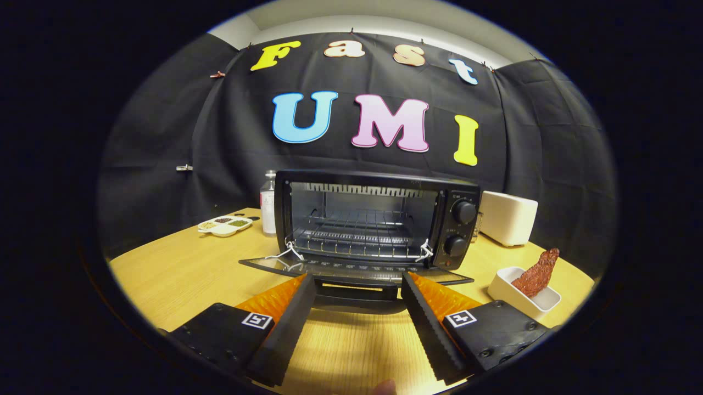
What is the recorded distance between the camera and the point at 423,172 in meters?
0.78

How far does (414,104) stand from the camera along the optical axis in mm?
714

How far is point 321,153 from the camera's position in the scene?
76.1cm

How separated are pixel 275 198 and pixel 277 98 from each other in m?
0.78

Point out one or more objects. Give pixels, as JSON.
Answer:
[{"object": "food", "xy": [537, 273]}, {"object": "toaster oven", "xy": [373, 219]}, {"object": "little white dish", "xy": [524, 299]}, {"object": "rack", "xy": [357, 236]}, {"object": "table", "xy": [181, 274]}]

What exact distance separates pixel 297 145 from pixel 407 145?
1.642 ft

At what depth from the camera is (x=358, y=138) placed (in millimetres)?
749

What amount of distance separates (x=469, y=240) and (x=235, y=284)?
1.333 ft

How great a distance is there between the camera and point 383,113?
72.6 centimetres

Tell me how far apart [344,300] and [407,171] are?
73.0 cm

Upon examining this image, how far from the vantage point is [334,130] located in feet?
2.44

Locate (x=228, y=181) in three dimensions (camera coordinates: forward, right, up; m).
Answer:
(0.761, -0.668, 0.141)

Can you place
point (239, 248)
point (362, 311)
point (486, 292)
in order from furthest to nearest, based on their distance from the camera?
point (239, 248)
point (486, 292)
point (362, 311)

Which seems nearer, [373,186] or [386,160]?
[373,186]

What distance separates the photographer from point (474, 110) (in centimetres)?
70.9

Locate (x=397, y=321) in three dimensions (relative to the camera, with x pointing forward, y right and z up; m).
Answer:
(0.185, 0.054, -0.176)

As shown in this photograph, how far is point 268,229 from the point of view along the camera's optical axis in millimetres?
422

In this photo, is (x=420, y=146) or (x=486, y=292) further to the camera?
(x=420, y=146)
